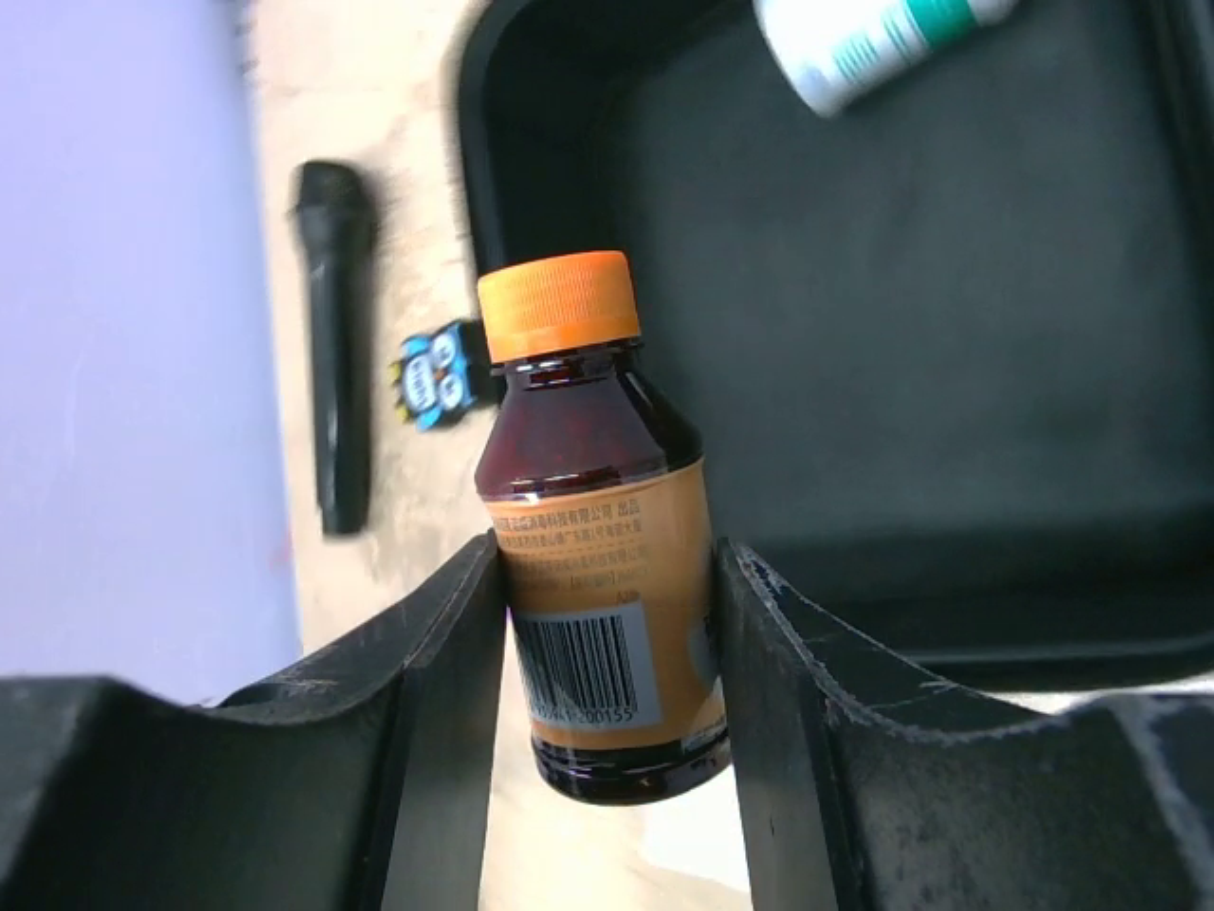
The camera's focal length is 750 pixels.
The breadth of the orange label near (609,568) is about 0.035 m.
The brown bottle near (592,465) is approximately 0.037 m in width.
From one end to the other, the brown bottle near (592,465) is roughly 0.094 m.
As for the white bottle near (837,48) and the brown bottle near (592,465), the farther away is the white bottle.
